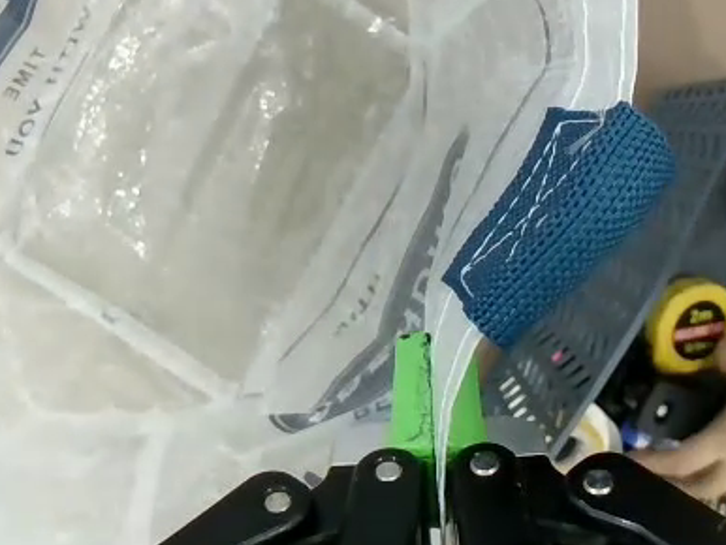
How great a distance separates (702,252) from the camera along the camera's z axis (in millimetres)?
379

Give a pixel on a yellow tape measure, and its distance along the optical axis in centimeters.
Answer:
(691, 326), 33.8 centimeters

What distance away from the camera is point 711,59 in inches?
14.86

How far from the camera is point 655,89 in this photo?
1.246ft

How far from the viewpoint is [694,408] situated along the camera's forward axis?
1.132 ft

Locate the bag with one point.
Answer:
(237,136)

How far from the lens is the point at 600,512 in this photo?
0.296 ft
